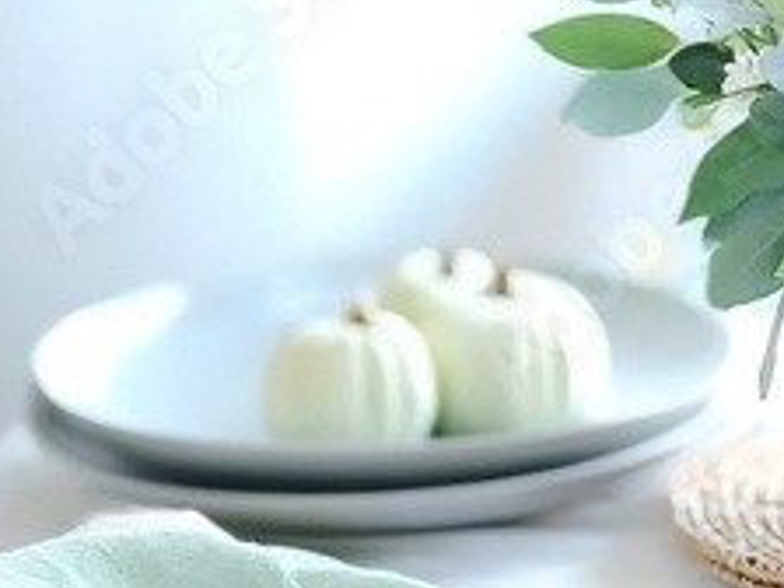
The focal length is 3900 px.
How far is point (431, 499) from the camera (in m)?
1.538
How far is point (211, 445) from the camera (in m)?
1.609
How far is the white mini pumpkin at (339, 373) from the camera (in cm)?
159.2
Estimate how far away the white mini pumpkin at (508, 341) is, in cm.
161.5
